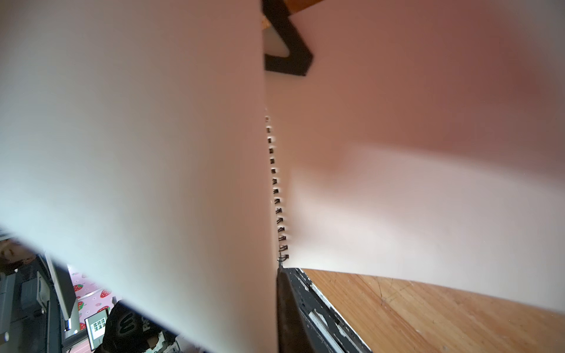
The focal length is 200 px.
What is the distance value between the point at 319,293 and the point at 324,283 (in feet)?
0.077

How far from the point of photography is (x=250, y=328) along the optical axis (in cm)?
6.5

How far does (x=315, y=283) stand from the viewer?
0.900 feet

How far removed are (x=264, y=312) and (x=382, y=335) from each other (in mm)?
221

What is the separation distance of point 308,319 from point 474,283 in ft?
0.726

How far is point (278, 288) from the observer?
8.1 centimetres

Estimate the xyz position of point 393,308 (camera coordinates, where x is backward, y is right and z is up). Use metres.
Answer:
(-0.199, 0.118, -0.128)

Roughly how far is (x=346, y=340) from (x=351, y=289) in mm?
74

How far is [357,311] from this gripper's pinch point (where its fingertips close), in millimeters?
194

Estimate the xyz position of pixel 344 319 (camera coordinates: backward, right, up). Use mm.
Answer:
(-250, 86, -174)

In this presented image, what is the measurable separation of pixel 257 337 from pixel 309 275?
0.241 metres

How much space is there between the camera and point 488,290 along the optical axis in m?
0.143

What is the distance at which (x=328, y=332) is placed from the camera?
27.5 centimetres

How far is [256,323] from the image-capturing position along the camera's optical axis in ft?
0.218

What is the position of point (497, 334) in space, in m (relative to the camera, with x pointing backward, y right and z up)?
(-0.145, 0.162, -0.111)

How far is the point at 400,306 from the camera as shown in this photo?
19.3 cm

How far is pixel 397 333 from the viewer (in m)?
0.201

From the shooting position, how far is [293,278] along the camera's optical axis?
12.14 inches

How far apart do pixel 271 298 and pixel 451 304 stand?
0.177 metres
